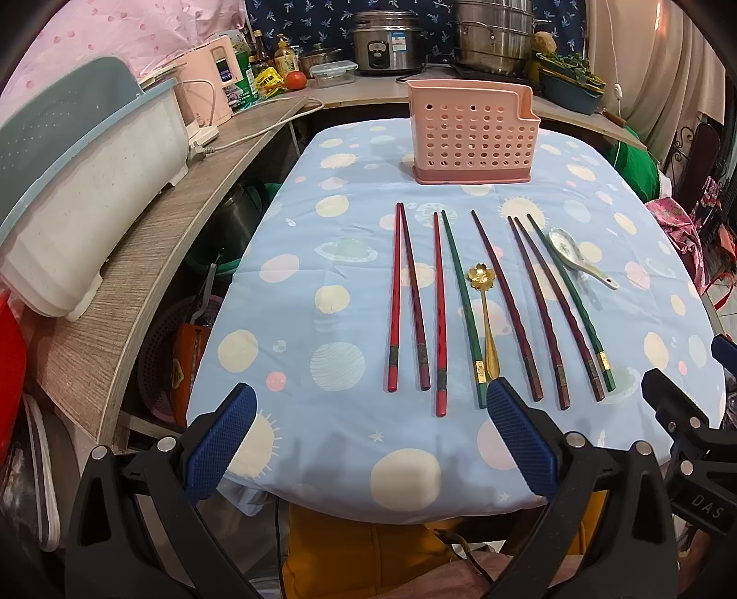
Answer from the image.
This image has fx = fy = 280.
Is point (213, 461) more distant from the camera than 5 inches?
No.

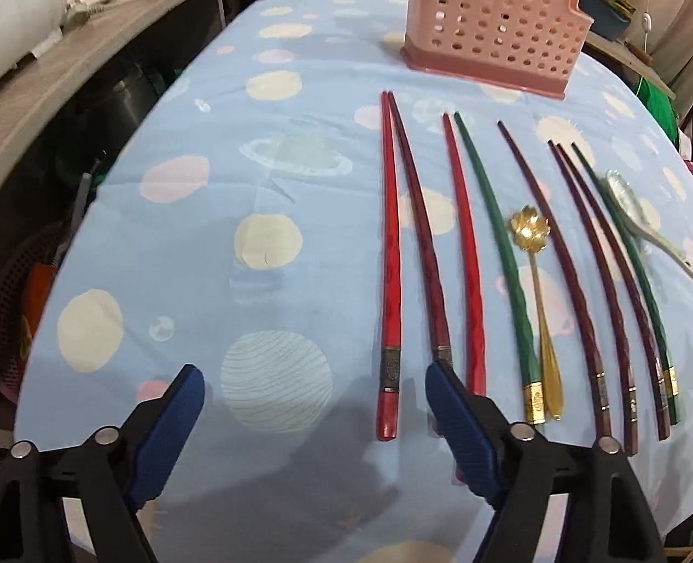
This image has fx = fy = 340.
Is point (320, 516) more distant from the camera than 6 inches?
No.

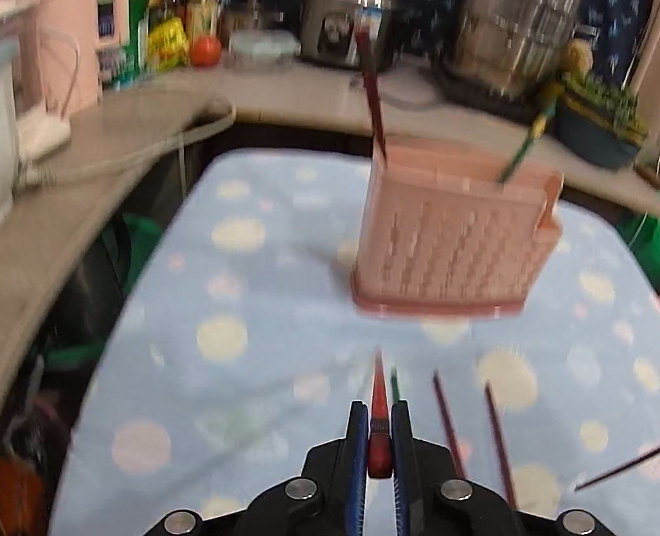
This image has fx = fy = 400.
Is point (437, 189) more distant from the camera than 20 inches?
No.

